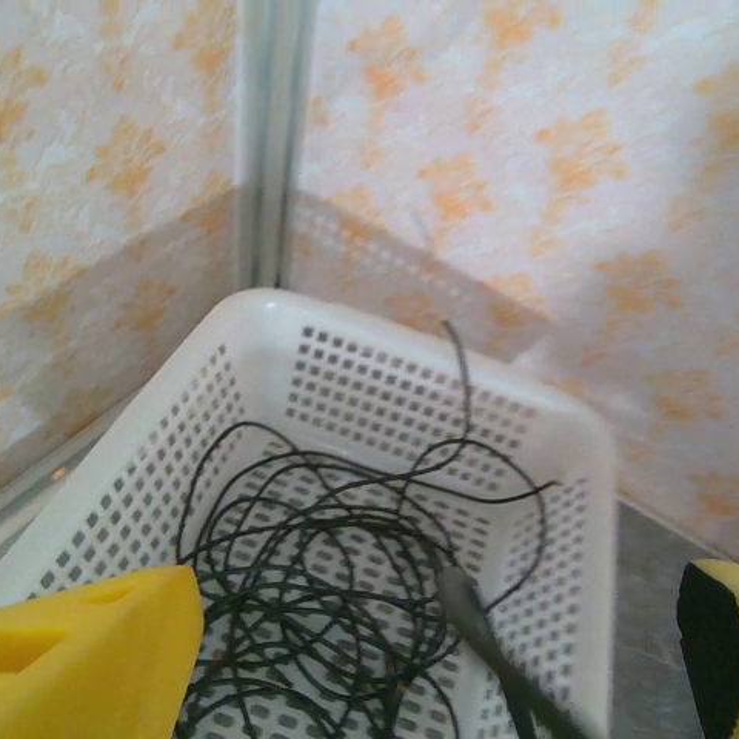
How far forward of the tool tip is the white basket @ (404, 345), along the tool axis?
29.2 centimetres
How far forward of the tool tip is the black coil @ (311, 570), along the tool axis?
21.5 centimetres
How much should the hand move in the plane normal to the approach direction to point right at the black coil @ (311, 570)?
left by 7.6 centimetres / down by 20.5 centimetres
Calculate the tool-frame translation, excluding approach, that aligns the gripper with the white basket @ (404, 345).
left by 2.0 centimetres / down by 8.5 centimetres
